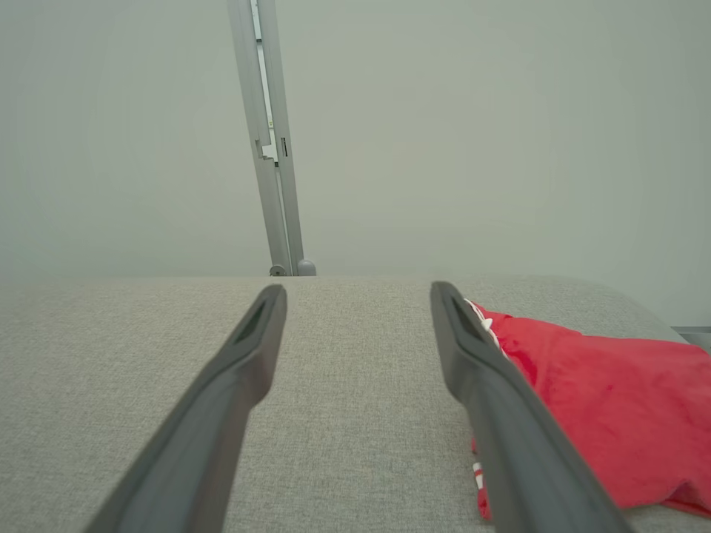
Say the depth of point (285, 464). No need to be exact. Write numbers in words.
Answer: Two hundred thirty-six millimetres.
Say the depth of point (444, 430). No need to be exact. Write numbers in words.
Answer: Two hundred fifty-seven millimetres.
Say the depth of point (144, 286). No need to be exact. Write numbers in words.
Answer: Four hundred seventy-five millimetres.
